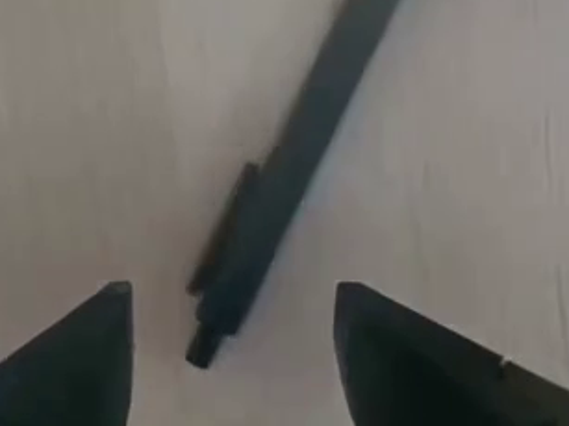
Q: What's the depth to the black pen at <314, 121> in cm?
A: The depth is 12.5 cm.
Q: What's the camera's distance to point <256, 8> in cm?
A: I'd say 12.3 cm.
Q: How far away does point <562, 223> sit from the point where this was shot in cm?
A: Point <562, 223> sits about 13.5 cm away.
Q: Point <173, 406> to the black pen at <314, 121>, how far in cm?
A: It comes to 6.8 cm.
